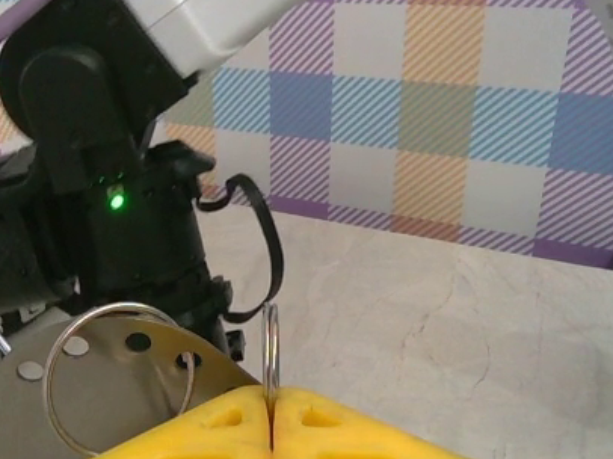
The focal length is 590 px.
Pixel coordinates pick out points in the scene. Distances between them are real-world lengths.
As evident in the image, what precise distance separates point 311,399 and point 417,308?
1.599 ft

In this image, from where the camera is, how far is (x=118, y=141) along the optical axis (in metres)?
0.218

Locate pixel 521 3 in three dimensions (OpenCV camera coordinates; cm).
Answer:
(23.1, -24.3, 64.1)

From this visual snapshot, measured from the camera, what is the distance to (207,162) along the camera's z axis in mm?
276

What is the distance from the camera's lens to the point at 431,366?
48.5 centimetres

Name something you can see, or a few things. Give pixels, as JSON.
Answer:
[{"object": "thin metal ring", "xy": [271, 357]}]

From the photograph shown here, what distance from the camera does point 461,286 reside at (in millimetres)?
601

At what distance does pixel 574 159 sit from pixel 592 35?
13.6 cm

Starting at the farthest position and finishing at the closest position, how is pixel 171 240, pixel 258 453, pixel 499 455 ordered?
pixel 499 455 > pixel 171 240 > pixel 258 453

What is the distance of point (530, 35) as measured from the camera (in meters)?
0.650

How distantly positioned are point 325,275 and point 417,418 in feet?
0.692

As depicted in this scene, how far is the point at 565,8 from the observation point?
627 millimetres

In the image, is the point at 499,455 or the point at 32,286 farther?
the point at 499,455

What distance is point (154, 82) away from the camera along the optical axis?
8.50 inches

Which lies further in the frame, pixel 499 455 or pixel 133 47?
pixel 499 455

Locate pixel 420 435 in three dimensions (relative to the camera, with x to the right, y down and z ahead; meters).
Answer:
(0.077, 0.141, 0.418)

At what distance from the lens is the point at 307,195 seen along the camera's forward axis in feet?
2.718

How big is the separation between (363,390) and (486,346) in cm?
12.2
